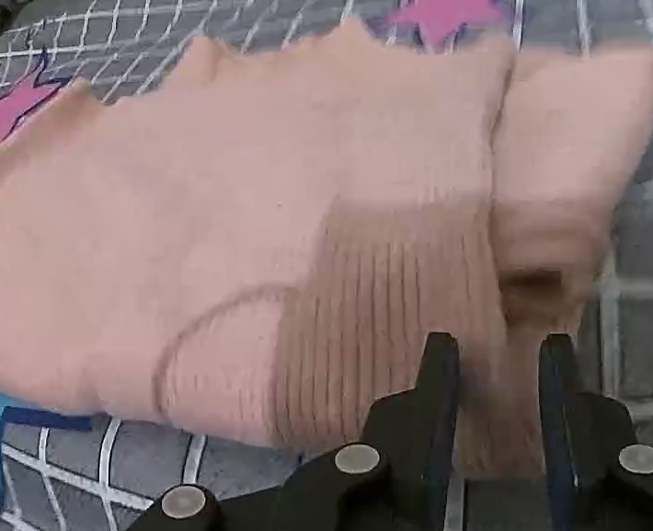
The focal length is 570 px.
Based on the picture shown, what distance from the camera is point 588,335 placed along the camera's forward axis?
5.94 inches

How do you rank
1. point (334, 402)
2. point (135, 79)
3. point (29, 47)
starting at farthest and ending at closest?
point (29, 47), point (135, 79), point (334, 402)

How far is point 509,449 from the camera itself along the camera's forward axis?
0.12 meters

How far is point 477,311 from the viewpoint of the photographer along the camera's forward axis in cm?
12.8

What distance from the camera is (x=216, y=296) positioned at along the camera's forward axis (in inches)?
6.70

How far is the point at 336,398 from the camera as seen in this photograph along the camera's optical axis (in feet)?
0.43

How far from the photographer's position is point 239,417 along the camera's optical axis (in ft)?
0.47

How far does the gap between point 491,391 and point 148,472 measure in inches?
5.21

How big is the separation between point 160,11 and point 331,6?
227mm

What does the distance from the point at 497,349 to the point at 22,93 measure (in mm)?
601

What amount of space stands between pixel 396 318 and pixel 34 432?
0.19 metres

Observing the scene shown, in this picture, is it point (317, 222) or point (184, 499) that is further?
point (317, 222)

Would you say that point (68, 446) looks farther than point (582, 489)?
Yes

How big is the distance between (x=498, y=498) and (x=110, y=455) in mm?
143

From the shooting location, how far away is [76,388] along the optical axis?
180 mm

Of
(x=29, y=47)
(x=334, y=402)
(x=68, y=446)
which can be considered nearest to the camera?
(x=334, y=402)

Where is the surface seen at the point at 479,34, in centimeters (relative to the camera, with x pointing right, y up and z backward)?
(9.1, 14.5, -32.5)

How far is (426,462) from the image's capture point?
0.266 feet

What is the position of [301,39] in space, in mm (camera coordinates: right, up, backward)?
(-24, 159, -385)

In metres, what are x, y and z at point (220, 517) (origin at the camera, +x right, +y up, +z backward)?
(-0.018, -0.037, -0.078)

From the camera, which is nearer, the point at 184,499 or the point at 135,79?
the point at 184,499

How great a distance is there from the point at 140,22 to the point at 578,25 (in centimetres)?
44.5

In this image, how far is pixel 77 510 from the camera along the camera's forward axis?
0.20 metres
